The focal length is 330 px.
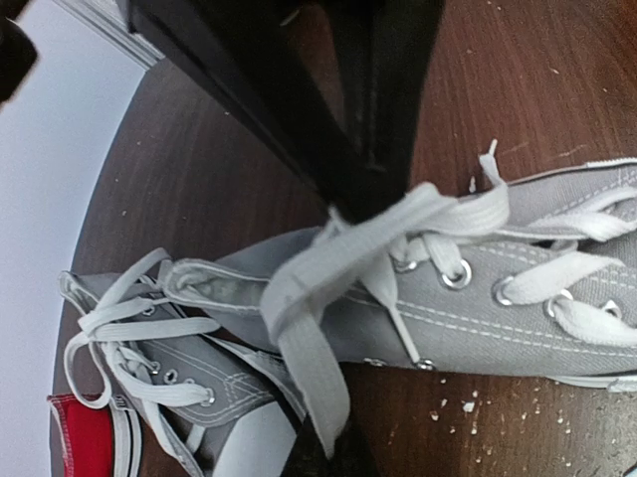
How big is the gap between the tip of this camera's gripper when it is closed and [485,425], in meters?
0.07

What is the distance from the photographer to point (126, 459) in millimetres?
195

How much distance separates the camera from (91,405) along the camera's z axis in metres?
0.17

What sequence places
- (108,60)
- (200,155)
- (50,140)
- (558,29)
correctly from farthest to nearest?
(108,60)
(50,140)
(200,155)
(558,29)

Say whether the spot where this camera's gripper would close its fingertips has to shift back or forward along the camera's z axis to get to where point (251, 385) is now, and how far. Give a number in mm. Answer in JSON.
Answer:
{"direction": "forward", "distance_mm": 45}

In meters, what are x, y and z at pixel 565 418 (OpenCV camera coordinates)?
(0.097, 0.070, 0.100)

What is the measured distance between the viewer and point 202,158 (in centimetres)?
28.1

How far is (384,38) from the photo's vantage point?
0.06 meters

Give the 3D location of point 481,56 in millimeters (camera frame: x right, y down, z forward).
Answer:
(98, -122, 173)

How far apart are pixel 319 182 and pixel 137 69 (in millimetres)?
677

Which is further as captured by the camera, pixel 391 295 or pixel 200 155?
pixel 200 155

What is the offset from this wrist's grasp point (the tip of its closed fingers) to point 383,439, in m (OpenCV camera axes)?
(0.025, 0.035, 0.043)

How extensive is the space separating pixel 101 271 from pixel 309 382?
36.3 cm

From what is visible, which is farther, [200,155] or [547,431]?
[200,155]

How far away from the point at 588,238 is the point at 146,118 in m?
0.50

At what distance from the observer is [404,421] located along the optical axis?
0.13 meters

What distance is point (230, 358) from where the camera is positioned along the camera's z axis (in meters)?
0.15

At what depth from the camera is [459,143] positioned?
0.536 feet

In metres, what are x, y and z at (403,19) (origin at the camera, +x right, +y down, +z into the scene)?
(0.017, -0.050, 0.060)

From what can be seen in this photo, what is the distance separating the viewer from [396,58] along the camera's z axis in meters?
0.07

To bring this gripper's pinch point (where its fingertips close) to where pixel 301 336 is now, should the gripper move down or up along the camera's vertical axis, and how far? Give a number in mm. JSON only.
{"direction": "up", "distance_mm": 32}

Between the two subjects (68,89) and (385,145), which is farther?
(68,89)

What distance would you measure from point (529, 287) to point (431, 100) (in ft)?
0.47

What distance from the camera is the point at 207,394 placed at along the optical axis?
0.454 ft

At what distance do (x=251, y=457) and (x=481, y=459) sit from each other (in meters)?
0.10

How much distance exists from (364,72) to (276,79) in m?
0.03

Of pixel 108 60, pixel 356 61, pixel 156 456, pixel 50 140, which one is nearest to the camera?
pixel 356 61
